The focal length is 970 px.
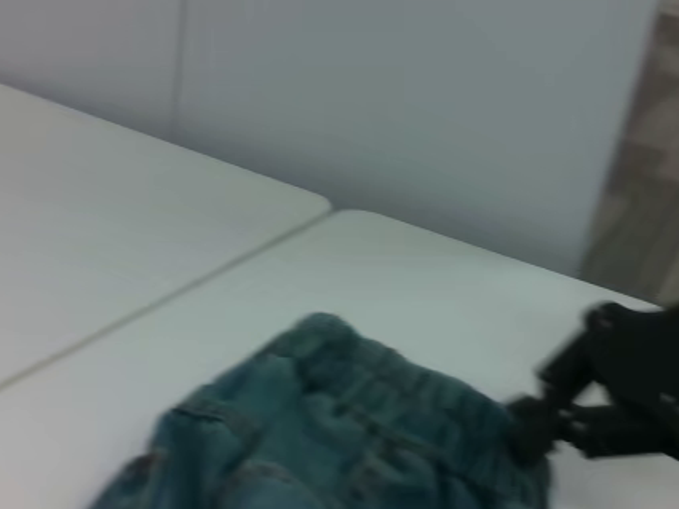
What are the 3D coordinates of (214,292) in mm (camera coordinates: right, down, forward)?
(-82, 25, 638)

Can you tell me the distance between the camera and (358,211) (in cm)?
82.7

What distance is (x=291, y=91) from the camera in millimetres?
860

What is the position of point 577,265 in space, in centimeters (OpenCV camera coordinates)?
(19.4, 0.9, 81.1)

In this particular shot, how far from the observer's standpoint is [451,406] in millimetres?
471

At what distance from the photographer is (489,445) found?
45.6 centimetres

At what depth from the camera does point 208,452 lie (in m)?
0.41

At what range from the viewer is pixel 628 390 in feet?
1.39

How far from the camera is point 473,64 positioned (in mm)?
787

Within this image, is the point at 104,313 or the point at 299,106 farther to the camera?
the point at 299,106

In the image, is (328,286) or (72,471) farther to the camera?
(328,286)

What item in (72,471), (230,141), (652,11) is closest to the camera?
(72,471)

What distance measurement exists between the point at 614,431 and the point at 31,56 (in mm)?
733

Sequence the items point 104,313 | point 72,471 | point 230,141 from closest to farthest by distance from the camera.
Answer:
point 72,471, point 104,313, point 230,141

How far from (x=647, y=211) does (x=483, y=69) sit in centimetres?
239.6

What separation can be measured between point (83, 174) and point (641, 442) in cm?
52.2

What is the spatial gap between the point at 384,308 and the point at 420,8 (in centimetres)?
26.8

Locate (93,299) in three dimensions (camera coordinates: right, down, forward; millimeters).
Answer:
(-153, 28, 597)

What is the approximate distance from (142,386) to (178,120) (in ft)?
1.47

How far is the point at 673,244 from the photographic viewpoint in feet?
9.17

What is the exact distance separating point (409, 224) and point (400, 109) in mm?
97

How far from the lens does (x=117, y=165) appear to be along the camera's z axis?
0.83 m

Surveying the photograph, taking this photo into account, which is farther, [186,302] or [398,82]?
[398,82]
